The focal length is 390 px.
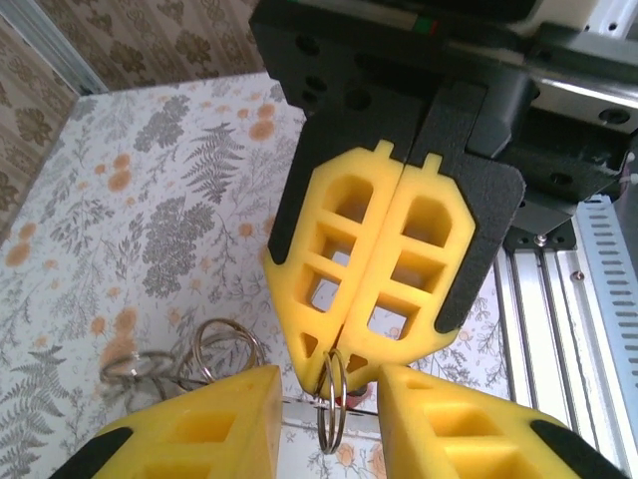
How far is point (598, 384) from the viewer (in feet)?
1.140

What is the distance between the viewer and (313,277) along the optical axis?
0.344 feet

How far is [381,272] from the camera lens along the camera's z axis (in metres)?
0.091

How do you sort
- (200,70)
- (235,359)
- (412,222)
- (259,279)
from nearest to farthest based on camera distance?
(412,222) < (235,359) < (259,279) < (200,70)

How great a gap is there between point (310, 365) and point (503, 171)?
0.064 meters

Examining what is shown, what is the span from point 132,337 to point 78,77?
59.0cm

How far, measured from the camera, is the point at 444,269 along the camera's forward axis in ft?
0.289

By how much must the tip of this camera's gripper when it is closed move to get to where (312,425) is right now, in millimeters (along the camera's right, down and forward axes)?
(-12, 148, 287)

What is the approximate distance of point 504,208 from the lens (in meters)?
0.084

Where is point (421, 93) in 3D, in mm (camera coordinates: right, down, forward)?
(24, -35, 94)

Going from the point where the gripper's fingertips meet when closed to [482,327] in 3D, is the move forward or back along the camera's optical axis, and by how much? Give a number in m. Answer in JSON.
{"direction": "forward", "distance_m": 0.298}

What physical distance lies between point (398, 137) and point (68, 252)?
60.8 centimetres

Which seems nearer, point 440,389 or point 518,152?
point 440,389

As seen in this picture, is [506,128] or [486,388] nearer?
[506,128]

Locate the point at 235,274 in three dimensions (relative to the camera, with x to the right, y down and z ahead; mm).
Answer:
(-107, 43, 482)

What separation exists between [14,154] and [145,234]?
331mm

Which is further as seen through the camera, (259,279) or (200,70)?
(200,70)

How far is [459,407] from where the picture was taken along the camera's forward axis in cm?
7.1

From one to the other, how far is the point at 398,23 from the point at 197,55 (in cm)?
73.7

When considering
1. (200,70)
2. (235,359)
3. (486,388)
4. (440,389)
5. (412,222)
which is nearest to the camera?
(440,389)

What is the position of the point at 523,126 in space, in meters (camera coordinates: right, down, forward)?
(0.056, -0.032, 0.107)

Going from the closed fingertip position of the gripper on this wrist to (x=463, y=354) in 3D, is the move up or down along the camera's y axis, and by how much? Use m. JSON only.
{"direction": "down", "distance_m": 0.079}

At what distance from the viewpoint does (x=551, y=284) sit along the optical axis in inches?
15.66

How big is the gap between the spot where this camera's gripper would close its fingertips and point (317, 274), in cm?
2.7

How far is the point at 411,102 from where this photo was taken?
0.297 feet

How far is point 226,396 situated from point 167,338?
42.7 cm

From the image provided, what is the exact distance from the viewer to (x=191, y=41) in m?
0.695
